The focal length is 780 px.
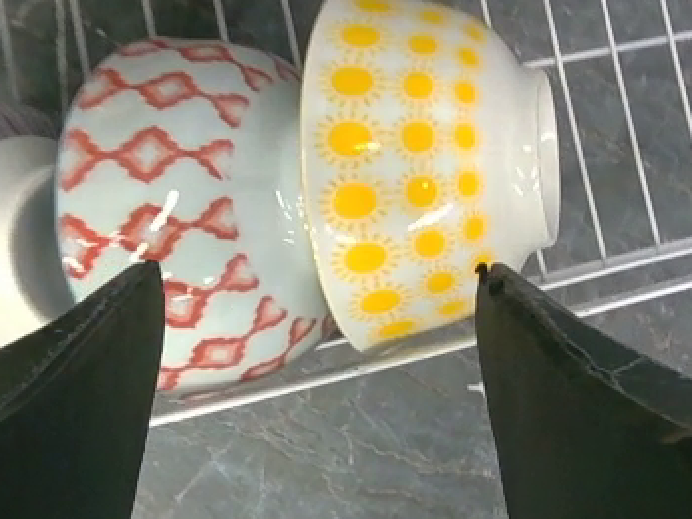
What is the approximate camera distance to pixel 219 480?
33.0 centimetres

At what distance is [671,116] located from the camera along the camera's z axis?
370 millimetres

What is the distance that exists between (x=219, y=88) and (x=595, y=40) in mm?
225

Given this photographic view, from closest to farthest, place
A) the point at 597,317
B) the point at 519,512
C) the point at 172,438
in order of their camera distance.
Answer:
1. the point at 519,512
2. the point at 172,438
3. the point at 597,317

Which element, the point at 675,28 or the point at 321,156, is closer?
the point at 321,156

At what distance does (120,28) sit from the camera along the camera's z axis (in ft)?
1.061

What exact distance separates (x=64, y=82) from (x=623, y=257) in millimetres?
260

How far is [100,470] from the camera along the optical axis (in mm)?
108

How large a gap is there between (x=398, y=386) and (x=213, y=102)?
180 millimetres

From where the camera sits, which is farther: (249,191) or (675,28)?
(675,28)

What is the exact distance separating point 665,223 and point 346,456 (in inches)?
7.23

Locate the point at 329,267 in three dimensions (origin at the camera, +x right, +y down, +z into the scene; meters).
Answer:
(-0.005, 0.002, 0.207)

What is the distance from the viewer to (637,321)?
1.200 feet

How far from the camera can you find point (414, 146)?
20.0cm

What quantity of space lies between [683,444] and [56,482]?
0.068 meters

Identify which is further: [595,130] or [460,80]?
[595,130]

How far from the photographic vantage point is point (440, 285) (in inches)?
8.48

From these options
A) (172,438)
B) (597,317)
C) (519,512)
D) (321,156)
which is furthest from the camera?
(597,317)

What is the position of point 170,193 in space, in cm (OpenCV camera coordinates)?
(-4.5, -1.7, 19.5)

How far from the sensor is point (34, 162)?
0.684 feet

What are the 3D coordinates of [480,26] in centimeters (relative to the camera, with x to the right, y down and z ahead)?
(3.9, -6.8, 22.4)

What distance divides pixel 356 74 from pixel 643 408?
0.139 meters

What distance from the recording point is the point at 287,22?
1.100 feet
